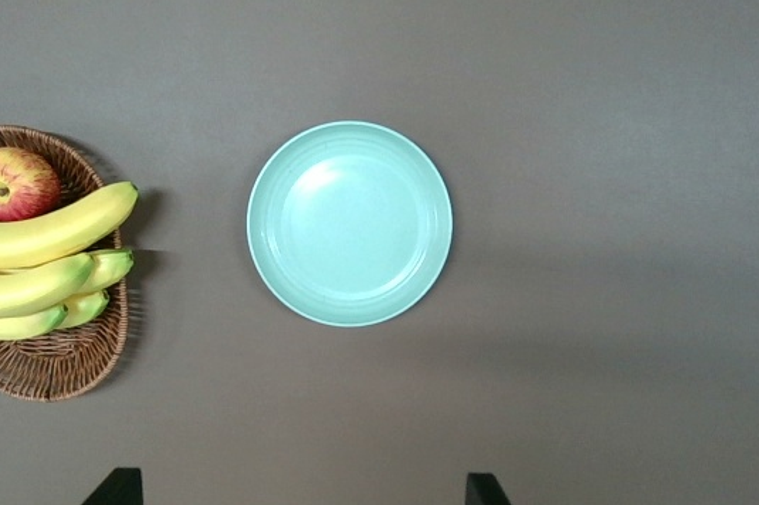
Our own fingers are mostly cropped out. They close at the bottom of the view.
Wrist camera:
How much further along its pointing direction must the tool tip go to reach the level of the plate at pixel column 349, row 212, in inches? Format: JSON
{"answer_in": 15.6}
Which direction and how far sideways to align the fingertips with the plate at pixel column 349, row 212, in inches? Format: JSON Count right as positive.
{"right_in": 0.8}
